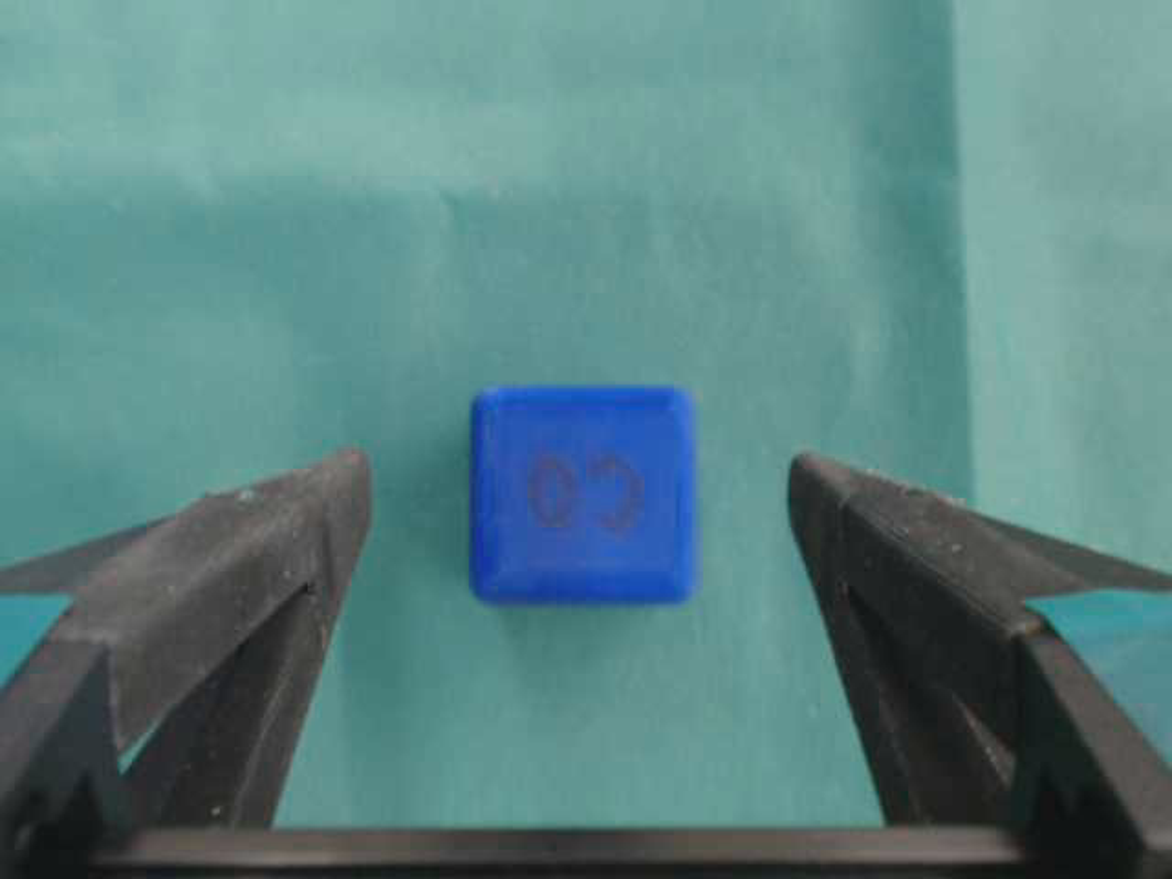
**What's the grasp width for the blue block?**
0.041 metres

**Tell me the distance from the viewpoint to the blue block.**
0.216 metres

